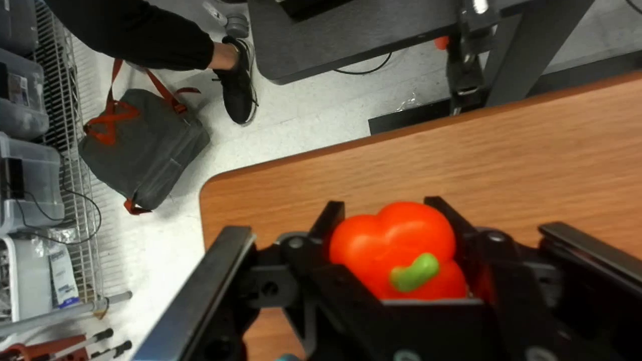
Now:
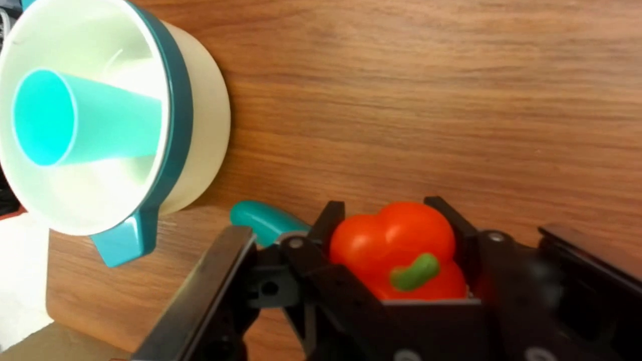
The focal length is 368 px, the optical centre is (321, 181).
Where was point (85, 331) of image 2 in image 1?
out of view
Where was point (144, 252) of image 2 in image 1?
out of view
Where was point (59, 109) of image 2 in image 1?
out of view
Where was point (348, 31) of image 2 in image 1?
hidden
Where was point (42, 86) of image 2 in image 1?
out of view
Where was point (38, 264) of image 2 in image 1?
out of view
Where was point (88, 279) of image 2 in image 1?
out of view
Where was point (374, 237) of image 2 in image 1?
moved
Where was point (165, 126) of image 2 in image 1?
out of view
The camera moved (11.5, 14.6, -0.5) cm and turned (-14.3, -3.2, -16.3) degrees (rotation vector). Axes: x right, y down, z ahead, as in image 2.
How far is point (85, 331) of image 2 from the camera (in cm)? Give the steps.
In image 1: out of view, so can't triangulate
Depth ~ 28.6 cm
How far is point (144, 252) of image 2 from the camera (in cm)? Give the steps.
In image 1: out of view, so can't triangulate
Depth ~ 17.7 cm
